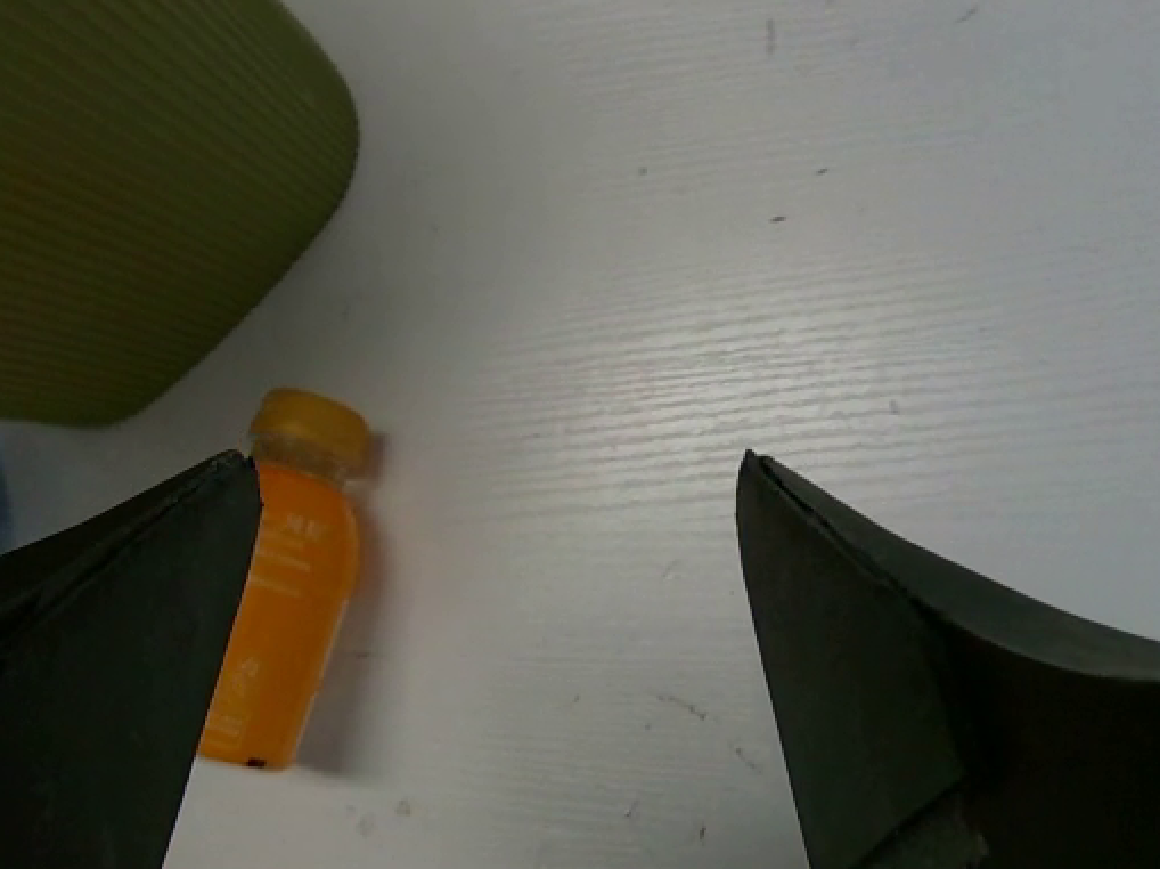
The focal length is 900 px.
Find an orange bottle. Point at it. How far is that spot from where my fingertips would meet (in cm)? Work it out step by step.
Where the fingertips would meet: at (496, 473), depth ≈ 14.9 cm
Orange bottle: at (308, 441), depth ≈ 30.0 cm
Forward = object depth − fingertip depth = 30.0 − 14.9 = 15.1 cm
Right of the fingertips ≈ -6.9 cm
Down from the fingertips ≈ 0.6 cm
Straight-line distance = √(forward² + right² + down²) = √(15.1² + (-6.9)² + 0.6²) = 16.6 cm
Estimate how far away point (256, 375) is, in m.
0.355
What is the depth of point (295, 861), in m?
0.307
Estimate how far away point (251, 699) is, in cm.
26.3
